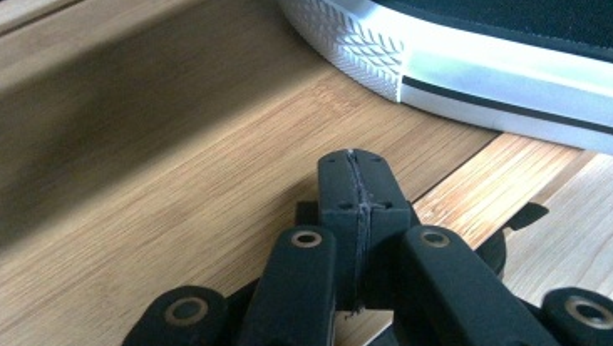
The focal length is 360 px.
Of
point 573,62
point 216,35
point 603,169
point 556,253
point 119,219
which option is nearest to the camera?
point 573,62

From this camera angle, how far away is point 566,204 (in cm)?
29.6

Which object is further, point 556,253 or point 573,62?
point 556,253

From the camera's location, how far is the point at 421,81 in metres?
0.118

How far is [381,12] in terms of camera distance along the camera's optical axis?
114mm

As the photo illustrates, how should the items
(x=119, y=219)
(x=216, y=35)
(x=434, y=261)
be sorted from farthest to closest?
(x=216, y=35) > (x=119, y=219) > (x=434, y=261)

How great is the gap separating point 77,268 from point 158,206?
0.096 ft

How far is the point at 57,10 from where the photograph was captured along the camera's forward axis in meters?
0.182

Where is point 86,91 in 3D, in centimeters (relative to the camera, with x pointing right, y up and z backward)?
(-9.2, 3.4, -15.2)

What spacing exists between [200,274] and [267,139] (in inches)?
2.01

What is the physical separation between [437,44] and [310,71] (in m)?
0.053

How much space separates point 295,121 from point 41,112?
4.13 inches

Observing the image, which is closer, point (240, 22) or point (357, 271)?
point (357, 271)

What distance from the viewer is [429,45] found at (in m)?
0.110

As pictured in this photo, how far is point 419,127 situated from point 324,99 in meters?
0.037

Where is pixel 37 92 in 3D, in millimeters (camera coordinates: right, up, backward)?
(-113, 34, -155)

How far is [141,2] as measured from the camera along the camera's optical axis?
18.0cm

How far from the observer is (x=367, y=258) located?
0.077 metres

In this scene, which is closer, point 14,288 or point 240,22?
point 14,288

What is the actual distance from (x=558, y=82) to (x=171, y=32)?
15.3 centimetres

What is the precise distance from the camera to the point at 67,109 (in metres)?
0.148

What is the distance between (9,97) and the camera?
0.509 feet

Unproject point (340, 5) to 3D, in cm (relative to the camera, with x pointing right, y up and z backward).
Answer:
(1.2, 5.7, -12.2)
